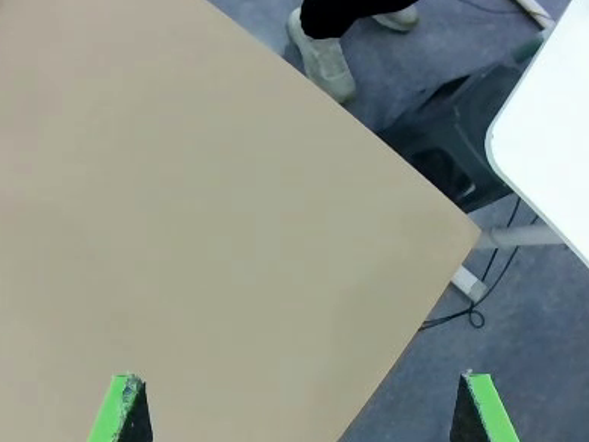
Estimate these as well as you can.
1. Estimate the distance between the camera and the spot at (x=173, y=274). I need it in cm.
61.5 centimetres.
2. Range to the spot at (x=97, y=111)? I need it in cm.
61.1 centimetres.
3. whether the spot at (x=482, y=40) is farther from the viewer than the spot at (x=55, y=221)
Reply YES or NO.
YES.
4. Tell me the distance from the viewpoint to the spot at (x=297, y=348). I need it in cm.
63.8 centimetres.
